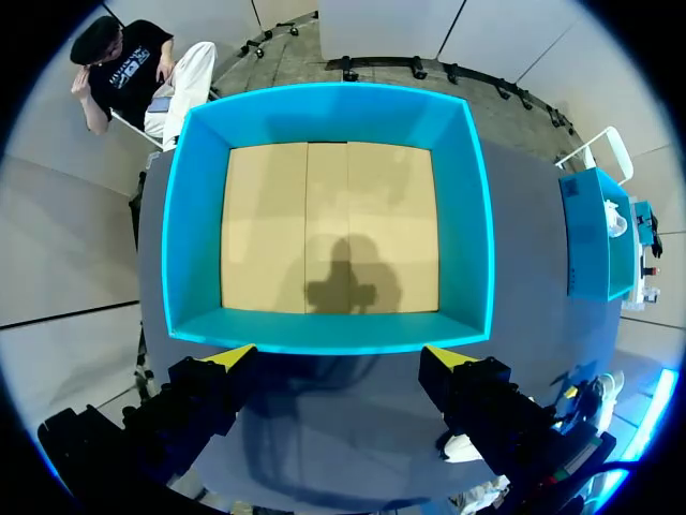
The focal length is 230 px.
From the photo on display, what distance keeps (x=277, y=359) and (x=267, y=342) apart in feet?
0.52

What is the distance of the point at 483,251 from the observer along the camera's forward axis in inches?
8.50

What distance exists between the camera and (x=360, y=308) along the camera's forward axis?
13.39 inches

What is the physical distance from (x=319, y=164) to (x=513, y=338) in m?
0.50

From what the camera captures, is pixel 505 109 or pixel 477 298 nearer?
pixel 477 298

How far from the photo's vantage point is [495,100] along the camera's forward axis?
1123mm

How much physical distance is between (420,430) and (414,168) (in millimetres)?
498

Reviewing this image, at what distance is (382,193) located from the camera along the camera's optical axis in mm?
341

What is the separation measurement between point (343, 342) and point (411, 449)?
1.222 feet

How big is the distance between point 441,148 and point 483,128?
4.492 ft

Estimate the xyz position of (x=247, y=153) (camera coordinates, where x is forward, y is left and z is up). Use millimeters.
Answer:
(338, 163, 189)

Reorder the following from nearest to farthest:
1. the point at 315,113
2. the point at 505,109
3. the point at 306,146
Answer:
the point at 315,113 < the point at 306,146 < the point at 505,109

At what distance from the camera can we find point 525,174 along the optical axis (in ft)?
1.14

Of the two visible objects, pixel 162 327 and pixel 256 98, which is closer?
pixel 256 98

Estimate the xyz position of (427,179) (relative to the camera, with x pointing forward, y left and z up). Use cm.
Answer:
(34.1, -14.3, 13.8)

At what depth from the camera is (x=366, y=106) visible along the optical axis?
246 mm

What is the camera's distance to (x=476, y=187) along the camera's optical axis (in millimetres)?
220

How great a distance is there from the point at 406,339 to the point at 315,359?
7.24 inches

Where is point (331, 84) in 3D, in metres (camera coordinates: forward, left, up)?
(0.208, 0.011, 0.212)

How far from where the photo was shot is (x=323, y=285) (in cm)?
34.0

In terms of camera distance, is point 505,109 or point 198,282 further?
point 505,109

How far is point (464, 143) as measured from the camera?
0.746ft

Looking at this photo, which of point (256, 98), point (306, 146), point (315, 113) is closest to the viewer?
point (256, 98)
